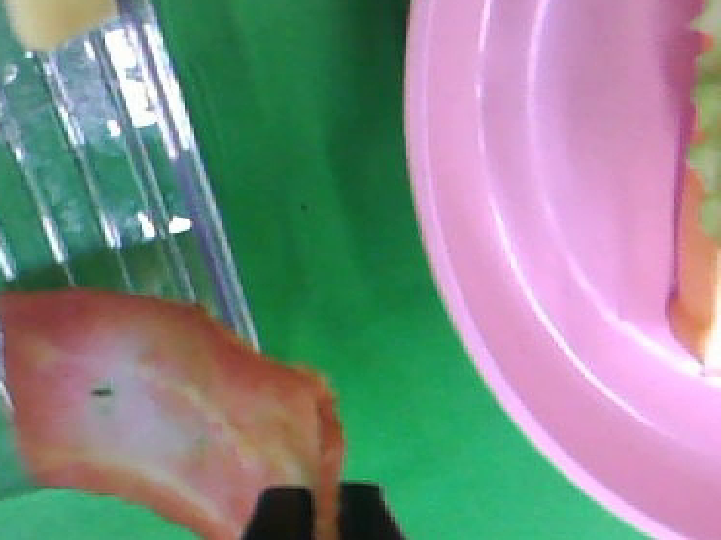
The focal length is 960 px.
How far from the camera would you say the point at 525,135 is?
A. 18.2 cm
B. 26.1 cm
A. 18.2 cm
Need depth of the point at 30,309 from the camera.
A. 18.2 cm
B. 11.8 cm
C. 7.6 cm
A. 18.2 cm
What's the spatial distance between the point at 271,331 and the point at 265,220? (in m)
0.024 m
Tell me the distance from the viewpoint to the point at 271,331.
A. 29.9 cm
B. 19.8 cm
B. 19.8 cm
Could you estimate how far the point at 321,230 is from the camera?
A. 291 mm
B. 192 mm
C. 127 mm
B. 192 mm
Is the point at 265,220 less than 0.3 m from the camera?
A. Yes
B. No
A. Yes
